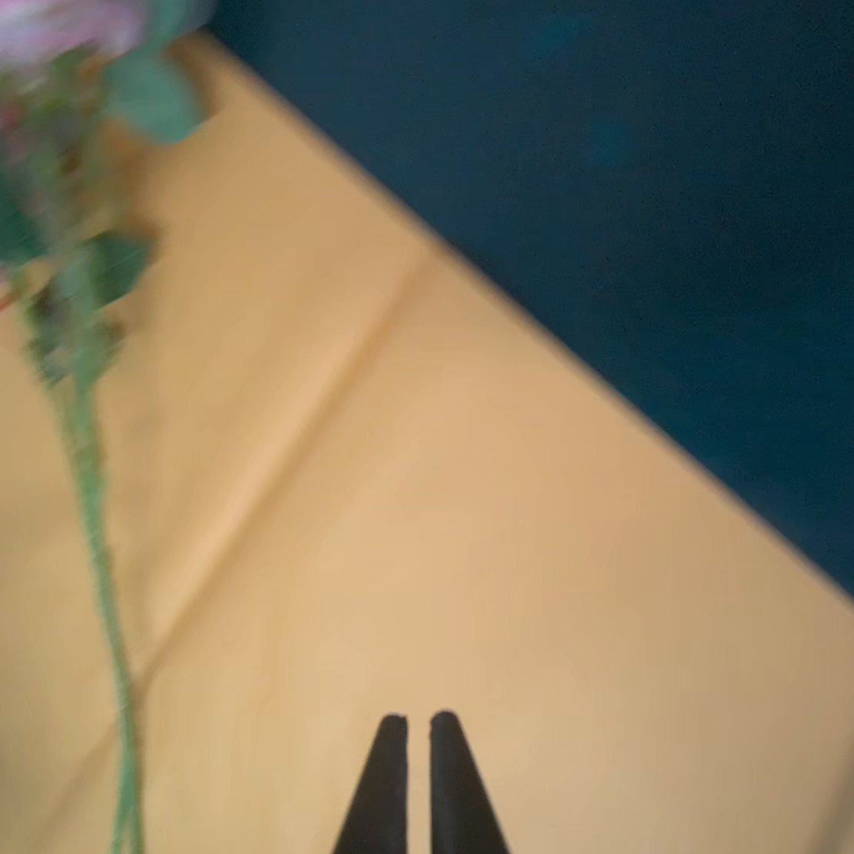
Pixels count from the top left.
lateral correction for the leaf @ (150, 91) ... left
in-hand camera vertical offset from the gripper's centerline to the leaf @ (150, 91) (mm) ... up: 116
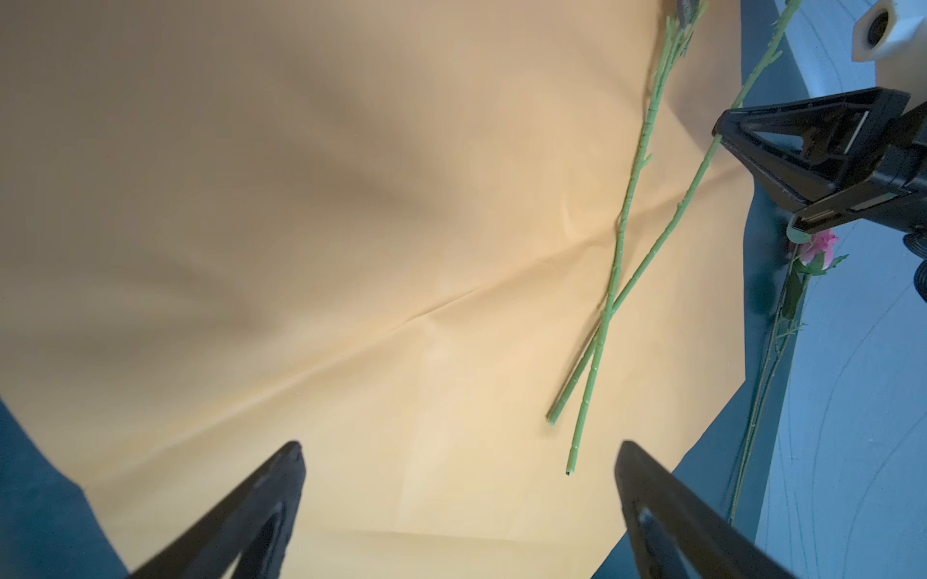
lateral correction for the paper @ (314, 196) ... left
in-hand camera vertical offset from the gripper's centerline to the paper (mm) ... up: 55
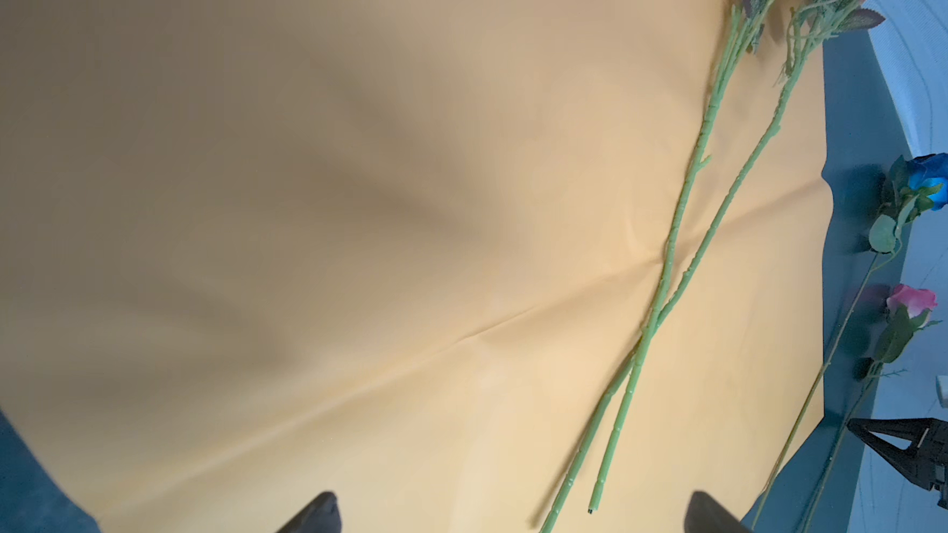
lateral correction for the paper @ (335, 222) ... left
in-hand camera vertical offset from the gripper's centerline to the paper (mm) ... up: 54
